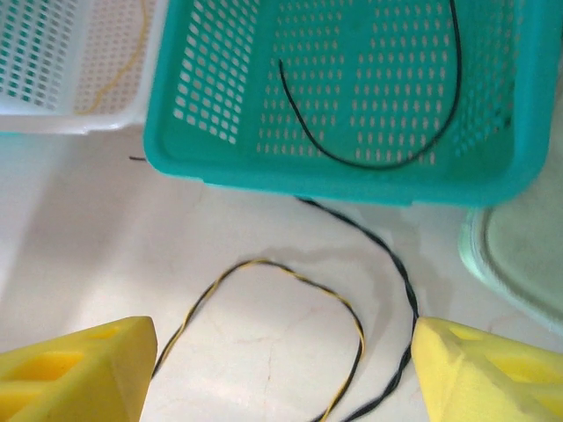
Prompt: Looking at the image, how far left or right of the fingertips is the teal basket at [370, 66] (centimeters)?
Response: 8.0 to the right

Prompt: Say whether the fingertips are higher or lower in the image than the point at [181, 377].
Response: higher

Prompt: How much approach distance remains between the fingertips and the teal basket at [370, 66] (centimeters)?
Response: 27.6

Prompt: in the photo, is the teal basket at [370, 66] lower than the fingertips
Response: no

